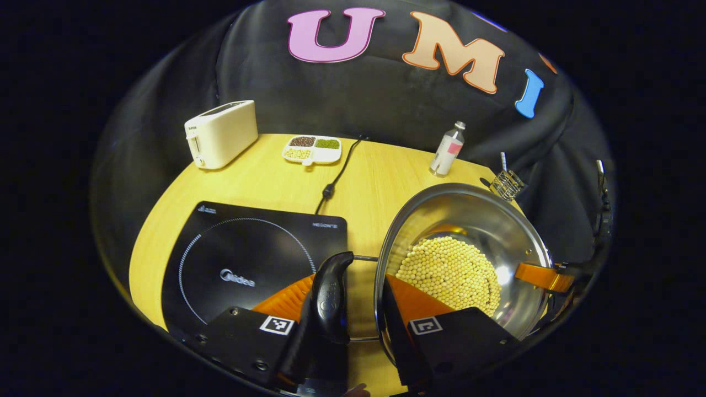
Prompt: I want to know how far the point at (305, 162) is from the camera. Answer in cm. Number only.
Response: 39.7

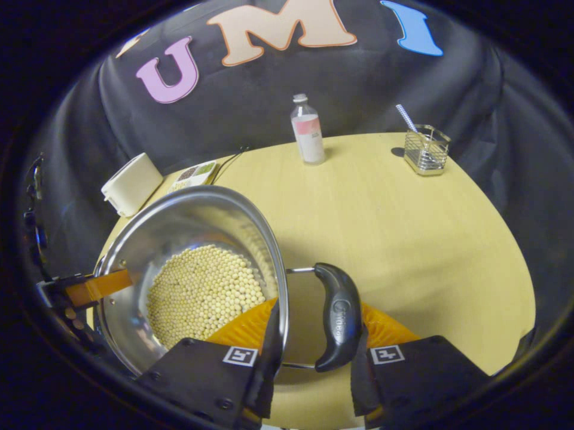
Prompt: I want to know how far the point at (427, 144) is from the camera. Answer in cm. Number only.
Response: 28.6

